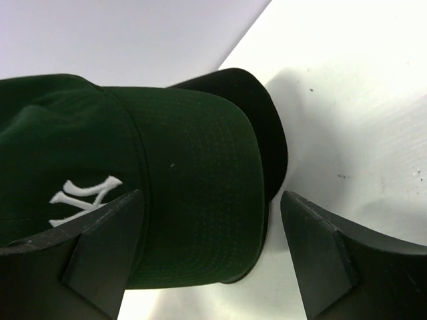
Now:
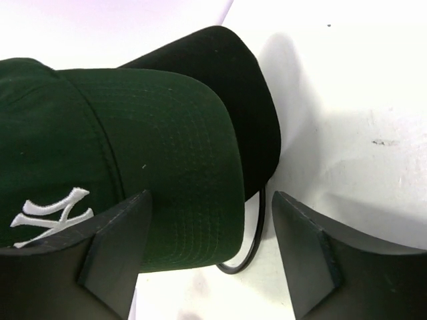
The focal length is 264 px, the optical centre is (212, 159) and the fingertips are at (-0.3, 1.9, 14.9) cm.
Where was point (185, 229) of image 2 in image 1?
[206, 228]
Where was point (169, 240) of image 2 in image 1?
[189, 241]
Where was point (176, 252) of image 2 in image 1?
[193, 256]
